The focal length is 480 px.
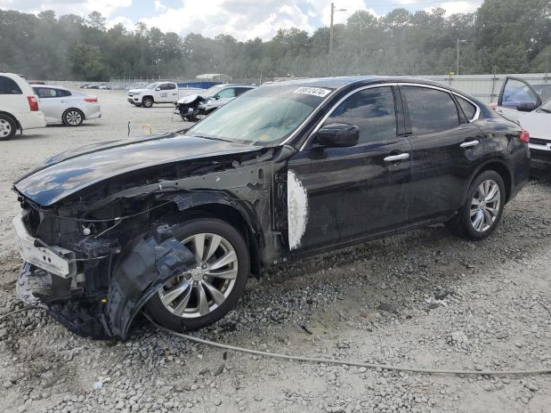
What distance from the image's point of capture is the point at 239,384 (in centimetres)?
284

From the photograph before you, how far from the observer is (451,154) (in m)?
4.64

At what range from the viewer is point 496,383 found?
113 inches

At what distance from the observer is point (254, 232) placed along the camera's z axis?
350cm

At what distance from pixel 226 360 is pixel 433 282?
6.81ft

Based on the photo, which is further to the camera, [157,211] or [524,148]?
[524,148]

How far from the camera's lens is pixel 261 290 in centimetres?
398

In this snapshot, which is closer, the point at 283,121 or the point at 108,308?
the point at 108,308

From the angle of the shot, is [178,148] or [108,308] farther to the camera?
[178,148]

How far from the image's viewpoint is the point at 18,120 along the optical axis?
12.8 meters

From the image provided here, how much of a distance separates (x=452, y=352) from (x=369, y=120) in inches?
77.8

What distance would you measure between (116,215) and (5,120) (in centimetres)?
1172

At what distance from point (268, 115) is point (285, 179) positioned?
0.78 meters

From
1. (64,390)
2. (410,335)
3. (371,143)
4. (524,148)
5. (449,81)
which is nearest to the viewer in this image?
(64,390)

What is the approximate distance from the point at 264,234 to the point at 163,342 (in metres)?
1.02

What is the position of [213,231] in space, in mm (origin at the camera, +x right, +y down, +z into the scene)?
(-418, 170, 3239)

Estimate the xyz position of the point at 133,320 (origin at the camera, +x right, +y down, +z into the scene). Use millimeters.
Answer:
(-940, 755, 3185)

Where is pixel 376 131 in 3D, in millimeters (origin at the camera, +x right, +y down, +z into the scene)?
(867, -643, 4144)

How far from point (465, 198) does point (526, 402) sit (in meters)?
2.53

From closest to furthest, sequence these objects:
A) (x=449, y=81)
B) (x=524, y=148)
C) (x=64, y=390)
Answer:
(x=64, y=390) < (x=524, y=148) < (x=449, y=81)

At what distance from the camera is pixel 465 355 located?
123 inches

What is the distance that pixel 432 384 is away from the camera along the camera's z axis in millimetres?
2848

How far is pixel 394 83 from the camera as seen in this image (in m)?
4.39
